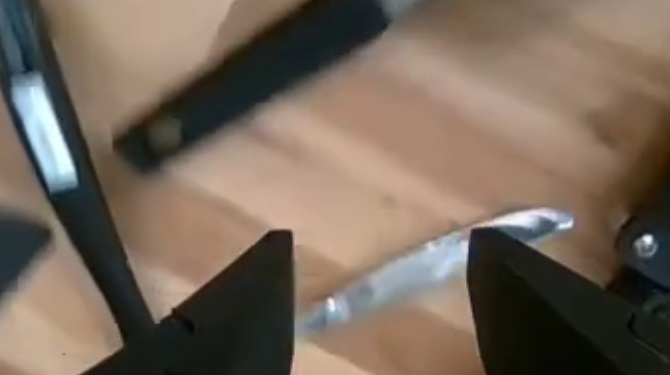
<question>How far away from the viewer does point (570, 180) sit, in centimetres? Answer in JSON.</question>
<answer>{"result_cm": 26.0}</answer>
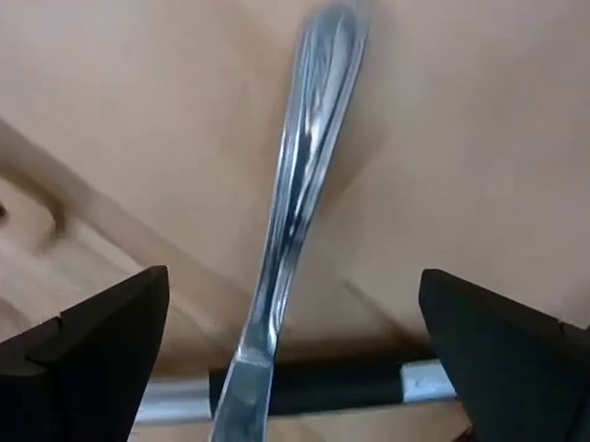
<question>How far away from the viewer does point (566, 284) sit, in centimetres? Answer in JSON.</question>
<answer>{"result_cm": 15.0}</answer>
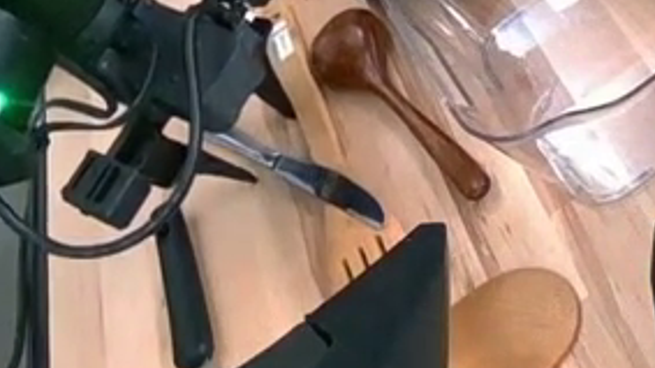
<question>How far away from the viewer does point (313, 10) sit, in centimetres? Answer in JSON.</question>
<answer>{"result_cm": 57.0}</answer>
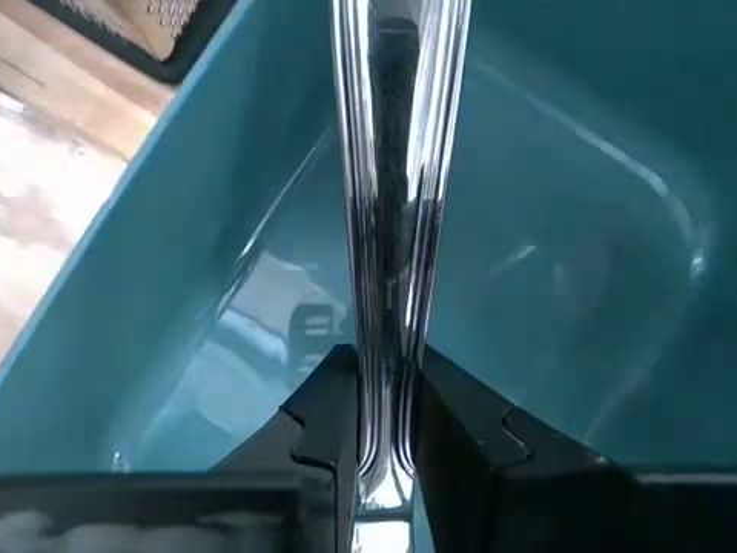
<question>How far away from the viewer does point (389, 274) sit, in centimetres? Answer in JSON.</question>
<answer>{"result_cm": 8.8}</answer>
